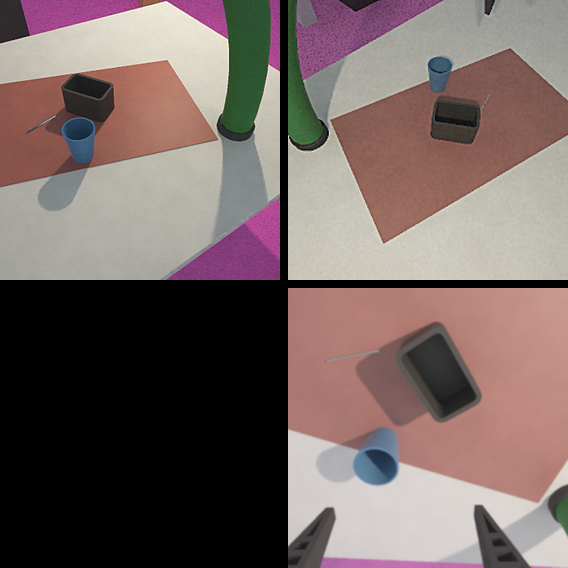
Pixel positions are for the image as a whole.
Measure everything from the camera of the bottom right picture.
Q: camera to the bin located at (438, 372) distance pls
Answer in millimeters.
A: Approximately 425 millimeters.
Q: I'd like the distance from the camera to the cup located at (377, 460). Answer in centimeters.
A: Approximately 46.1 centimeters.
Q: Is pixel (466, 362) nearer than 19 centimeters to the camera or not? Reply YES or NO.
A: NO.
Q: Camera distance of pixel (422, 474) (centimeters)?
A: Approximately 51.4 centimeters.
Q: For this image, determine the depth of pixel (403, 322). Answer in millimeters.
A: Approximately 396 millimeters.
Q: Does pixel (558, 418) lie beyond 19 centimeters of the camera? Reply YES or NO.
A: YES.
